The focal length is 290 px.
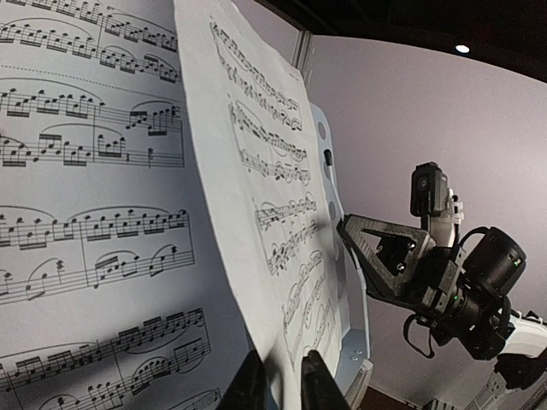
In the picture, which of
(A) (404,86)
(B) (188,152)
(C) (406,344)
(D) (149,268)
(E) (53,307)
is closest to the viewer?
(E) (53,307)

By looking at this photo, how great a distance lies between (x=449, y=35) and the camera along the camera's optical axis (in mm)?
2531

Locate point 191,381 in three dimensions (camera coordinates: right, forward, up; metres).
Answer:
(-0.042, 0.116, -0.079)

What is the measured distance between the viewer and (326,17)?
10.499 ft

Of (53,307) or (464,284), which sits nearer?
(53,307)

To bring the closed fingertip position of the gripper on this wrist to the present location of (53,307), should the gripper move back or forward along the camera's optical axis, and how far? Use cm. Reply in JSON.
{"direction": "back", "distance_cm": 2.0}

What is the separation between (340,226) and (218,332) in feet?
0.43

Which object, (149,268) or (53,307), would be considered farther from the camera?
(149,268)

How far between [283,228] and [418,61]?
0.68 meters

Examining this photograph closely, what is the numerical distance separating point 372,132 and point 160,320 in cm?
69.8

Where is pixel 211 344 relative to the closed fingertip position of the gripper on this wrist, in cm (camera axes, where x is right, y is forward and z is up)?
(-3.6, 3.7, -1.2)

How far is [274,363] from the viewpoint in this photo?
0.295ft

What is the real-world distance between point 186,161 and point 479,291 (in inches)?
11.85

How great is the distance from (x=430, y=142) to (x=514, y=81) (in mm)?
269

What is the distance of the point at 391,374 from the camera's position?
2.500 feet

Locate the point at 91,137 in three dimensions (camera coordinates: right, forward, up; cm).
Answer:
(-7.2, 9.1, 2.9)

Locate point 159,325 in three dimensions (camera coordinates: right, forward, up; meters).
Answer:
(-0.052, 0.109, -0.048)

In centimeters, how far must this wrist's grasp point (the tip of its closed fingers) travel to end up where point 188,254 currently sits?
6.6

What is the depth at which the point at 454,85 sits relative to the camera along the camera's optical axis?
55.4 cm

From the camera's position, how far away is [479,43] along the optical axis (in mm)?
2335

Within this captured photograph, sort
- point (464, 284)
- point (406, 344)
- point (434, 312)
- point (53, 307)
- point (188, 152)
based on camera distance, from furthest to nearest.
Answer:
1. point (406, 344)
2. point (464, 284)
3. point (434, 312)
4. point (188, 152)
5. point (53, 307)

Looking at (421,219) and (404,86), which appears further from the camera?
(404,86)

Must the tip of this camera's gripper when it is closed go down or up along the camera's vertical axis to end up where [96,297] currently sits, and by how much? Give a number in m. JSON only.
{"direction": "up", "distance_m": 0.022}

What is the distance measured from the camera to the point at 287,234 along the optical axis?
0.15m

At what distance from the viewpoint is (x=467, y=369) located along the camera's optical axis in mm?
625

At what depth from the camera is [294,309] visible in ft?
0.46

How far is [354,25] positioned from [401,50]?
11.016ft
